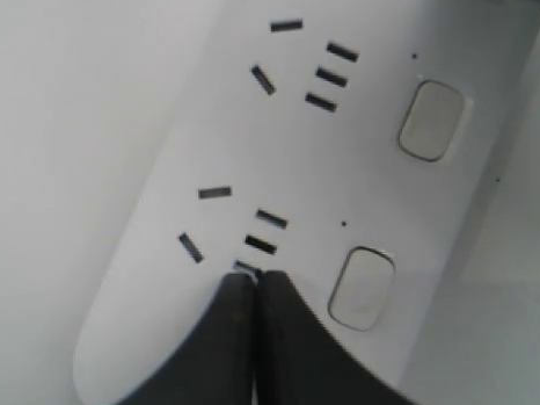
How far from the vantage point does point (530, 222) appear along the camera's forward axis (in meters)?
0.159

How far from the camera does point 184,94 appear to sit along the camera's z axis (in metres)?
0.137

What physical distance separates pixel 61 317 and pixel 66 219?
2.5 cm

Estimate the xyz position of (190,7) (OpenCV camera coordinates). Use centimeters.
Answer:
(-2.1, -5.2, 15.1)

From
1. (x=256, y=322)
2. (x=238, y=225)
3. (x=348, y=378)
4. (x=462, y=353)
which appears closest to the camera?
(x=348, y=378)

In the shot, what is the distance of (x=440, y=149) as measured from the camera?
13.7 centimetres

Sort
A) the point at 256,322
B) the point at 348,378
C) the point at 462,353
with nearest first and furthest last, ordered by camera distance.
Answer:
the point at 348,378 → the point at 256,322 → the point at 462,353

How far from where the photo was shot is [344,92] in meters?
0.136

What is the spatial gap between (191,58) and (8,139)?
2.07 inches

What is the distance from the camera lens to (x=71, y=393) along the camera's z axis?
148 millimetres

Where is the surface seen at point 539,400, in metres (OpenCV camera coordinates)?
(0.072, 0.053, 0.159)

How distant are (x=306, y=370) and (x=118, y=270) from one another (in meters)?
0.069

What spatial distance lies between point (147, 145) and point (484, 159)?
85 millimetres

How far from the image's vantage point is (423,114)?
0.449 ft

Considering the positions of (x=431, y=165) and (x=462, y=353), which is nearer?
(x=431, y=165)

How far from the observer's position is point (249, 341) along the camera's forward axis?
9.3 cm

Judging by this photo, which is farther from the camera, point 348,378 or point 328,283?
point 328,283

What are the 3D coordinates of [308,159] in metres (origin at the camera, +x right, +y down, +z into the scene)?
(0.009, -0.010, 0.134)

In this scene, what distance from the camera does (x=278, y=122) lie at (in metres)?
0.133

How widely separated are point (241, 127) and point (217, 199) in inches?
0.70

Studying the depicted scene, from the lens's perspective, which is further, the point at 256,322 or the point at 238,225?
the point at 238,225

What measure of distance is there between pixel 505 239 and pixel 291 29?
8.1 centimetres

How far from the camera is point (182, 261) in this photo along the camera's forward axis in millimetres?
132
